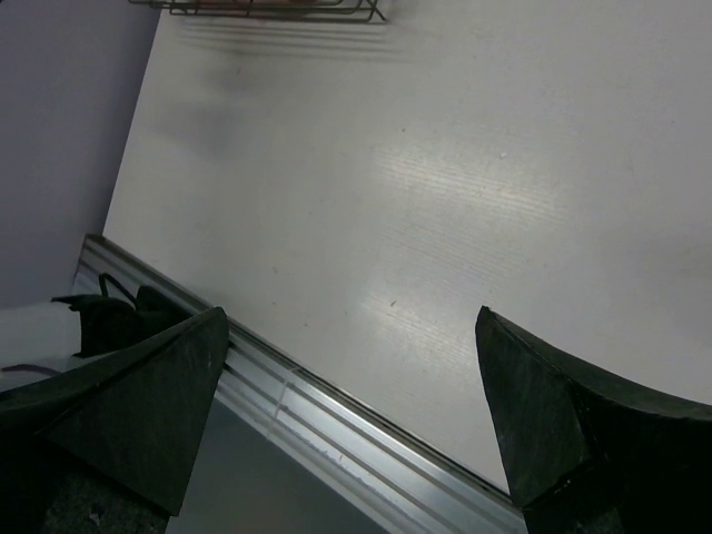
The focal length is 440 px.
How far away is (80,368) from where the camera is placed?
9.2 centimetres

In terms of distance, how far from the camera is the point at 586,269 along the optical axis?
14.16 inches

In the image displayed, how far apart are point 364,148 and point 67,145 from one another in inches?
20.25

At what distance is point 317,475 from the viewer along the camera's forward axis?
1.570 ft

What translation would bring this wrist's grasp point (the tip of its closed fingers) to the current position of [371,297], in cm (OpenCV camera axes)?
(1.2, 1.6, 31.3)

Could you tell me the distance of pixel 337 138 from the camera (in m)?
0.496

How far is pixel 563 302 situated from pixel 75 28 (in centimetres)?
75.5

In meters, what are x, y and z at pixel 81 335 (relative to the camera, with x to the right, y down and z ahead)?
(-0.312, 0.078, 0.477)

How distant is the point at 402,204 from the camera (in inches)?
17.71

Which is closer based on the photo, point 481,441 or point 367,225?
point 481,441

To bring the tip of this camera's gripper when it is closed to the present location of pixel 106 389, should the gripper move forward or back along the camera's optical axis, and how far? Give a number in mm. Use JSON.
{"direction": "back", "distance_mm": 68}

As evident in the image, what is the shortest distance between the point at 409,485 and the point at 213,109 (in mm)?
536

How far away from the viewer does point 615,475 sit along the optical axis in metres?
0.065

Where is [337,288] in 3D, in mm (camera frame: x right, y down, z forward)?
(-30, 27, 484)

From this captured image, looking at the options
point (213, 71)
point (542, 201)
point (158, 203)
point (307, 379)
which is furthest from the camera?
point (158, 203)

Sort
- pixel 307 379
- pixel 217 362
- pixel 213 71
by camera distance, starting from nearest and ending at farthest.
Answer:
pixel 217 362 < pixel 307 379 < pixel 213 71

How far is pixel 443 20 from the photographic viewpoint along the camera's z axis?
1.439ft

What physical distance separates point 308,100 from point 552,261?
333 mm

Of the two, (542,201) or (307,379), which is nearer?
(542,201)

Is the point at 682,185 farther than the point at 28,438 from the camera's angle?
Yes

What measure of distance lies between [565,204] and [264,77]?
1.324 feet

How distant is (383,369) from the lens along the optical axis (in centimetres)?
44.9

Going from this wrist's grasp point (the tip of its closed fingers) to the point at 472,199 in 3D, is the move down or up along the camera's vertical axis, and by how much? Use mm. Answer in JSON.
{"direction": "up", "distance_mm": 80}

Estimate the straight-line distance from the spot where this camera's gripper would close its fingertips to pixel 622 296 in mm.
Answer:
288

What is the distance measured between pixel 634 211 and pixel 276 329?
388mm

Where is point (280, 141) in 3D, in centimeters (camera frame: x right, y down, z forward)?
(-10.4, -15.2, 54.0)

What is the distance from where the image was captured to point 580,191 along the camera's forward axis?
1.200 feet
